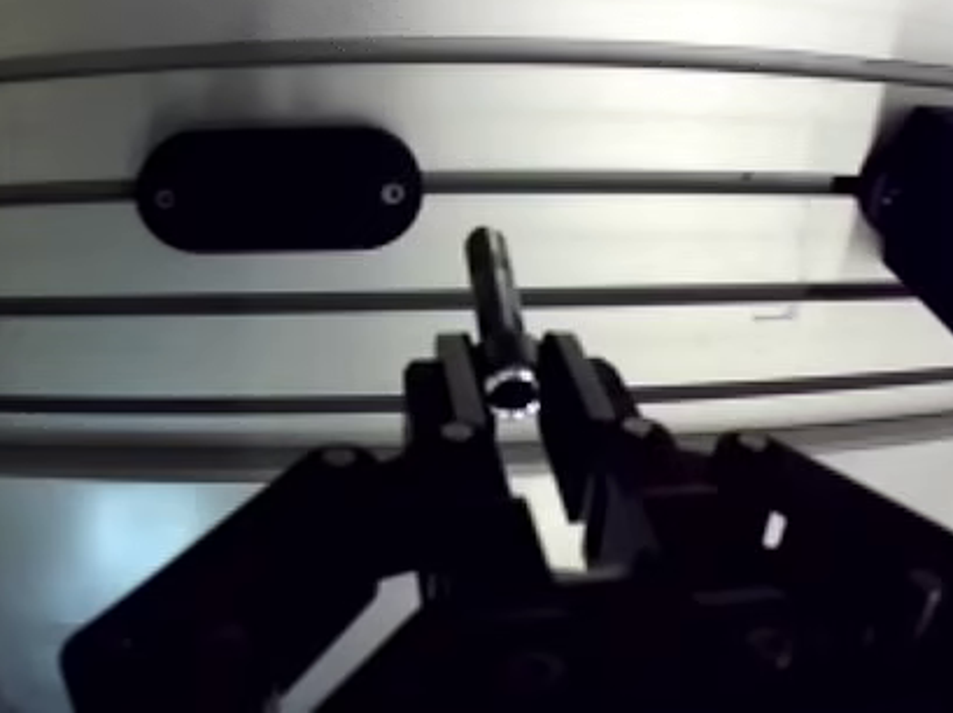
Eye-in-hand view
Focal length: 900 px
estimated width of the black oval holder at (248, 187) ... 4.4 centimeters
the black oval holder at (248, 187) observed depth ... 31.6 centimeters
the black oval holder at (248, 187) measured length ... 10.1 centimeters
